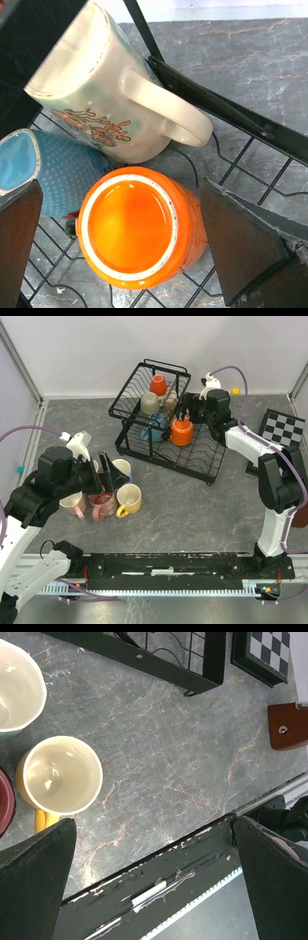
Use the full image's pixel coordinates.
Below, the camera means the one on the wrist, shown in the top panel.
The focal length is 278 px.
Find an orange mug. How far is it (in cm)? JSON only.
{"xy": [140, 224], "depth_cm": 18.6}
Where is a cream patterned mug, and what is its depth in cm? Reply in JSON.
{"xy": [102, 96], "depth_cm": 17.9}
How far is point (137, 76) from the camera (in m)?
0.19
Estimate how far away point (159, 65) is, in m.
0.22
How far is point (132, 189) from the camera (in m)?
0.19
